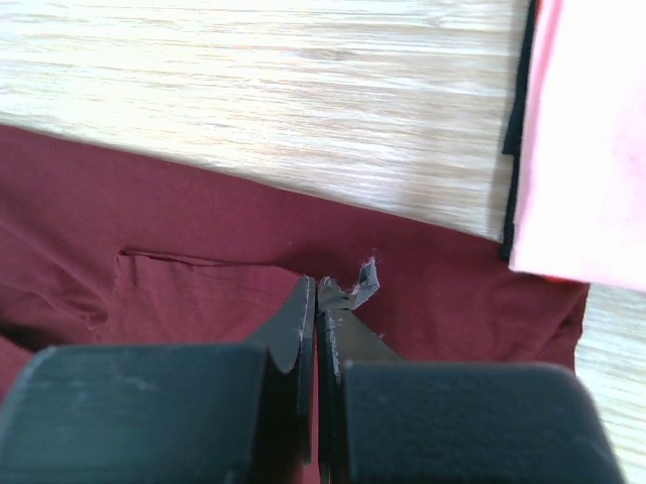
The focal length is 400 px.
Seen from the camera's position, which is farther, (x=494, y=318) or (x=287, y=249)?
(x=287, y=249)

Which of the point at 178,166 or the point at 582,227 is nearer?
the point at 582,227

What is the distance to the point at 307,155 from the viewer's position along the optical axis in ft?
0.687

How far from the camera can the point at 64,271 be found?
0.868 feet

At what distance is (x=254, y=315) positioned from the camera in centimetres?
22.8

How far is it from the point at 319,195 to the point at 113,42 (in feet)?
0.512

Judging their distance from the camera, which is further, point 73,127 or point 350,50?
point 73,127

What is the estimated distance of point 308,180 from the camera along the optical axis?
211 millimetres

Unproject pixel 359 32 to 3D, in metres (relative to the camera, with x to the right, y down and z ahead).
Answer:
(0.017, -0.102, 0.192)

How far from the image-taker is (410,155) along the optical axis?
0.194m

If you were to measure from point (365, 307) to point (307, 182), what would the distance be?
7.3 centimetres

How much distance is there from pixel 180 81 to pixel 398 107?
0.411ft

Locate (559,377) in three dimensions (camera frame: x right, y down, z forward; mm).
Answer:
(20, 12, 34)

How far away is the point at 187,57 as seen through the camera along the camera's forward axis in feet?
0.724

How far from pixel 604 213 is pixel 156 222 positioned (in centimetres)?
22.2

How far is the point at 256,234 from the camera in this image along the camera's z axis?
220 millimetres

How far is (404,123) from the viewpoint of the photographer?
193 millimetres

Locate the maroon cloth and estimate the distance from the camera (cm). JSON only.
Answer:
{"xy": [203, 243], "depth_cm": 23.0}
